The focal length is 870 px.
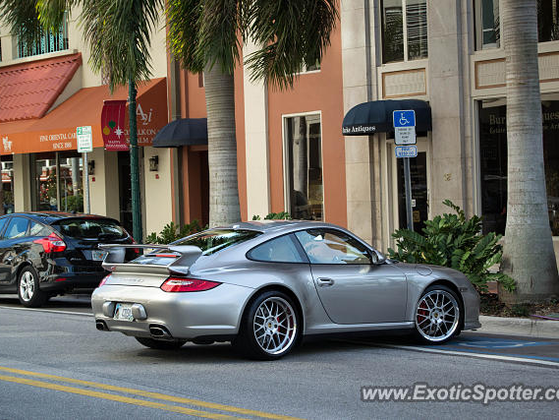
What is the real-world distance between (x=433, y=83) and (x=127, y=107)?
777 cm

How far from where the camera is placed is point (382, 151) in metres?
19.9

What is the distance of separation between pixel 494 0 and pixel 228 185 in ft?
24.1

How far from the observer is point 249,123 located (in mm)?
22364

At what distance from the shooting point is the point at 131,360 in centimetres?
886

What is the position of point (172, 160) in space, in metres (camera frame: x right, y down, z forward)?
(-3.01, -1.38, 24.48)

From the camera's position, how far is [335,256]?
9435 millimetres

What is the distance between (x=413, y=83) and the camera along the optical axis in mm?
19282

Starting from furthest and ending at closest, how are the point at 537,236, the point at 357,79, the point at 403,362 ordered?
1. the point at 357,79
2. the point at 537,236
3. the point at 403,362

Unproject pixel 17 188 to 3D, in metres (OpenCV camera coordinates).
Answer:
(-9.00, -0.74, 29.87)

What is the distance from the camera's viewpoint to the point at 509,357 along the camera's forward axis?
29.6 feet

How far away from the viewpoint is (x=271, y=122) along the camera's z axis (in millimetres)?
21892

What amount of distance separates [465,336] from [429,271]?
134cm

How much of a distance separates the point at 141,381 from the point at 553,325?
564 cm

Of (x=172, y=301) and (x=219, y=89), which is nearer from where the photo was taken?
(x=172, y=301)

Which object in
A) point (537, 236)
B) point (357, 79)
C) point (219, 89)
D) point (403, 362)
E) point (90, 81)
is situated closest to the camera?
point (403, 362)

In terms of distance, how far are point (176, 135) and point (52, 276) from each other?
9577 mm

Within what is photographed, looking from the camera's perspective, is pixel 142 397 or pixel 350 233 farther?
pixel 350 233

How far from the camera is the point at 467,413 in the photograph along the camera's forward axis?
654cm

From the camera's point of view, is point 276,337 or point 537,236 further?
point 537,236

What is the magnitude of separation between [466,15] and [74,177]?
1448 cm

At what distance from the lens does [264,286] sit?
8595mm

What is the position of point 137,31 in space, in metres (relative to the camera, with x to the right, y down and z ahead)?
(-2.38, -2.97, 14.55)
